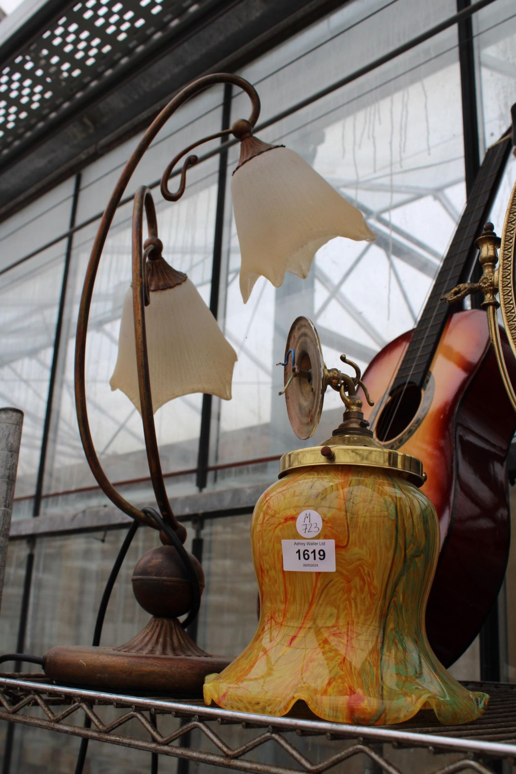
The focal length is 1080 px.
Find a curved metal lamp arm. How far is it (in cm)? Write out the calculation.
Position in the image: (140, 324)
Endpoints: (109, 498), (194, 80)
Size in pixels = √((194 - 109)² + (498 - 80)²) = 427 px
Real size ≈ 39.7 cm
Depth = focal length × real size / size in pixels = 1080 × 39.7 / 427 = 100.4 cm
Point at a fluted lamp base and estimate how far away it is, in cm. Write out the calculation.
Position in the image: (148, 646)
Endpoints: (91, 687), (202, 583)
Size in pixels = √((202 - 91)² + (687 - 583)²) = 152 px
Real size ≈ 12.3 cm
Depth = focal length × real size / size in pixels = 1080 × 12.3 / 152 = 87.4 cm
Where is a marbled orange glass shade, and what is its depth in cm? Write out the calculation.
Position in the image: (346, 606)
Endpoints: (344, 722), (348, 467)
Size in pixels = √((348 - 344)² + (722 - 467)²) = 255 px
Real size ≈ 18.2 cm
Depth = focal length × real size / size in pixels = 1080 × 18.2 / 255 = 77.1 cm
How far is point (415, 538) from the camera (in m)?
0.785
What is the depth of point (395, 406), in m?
1.069
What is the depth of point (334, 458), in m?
0.793
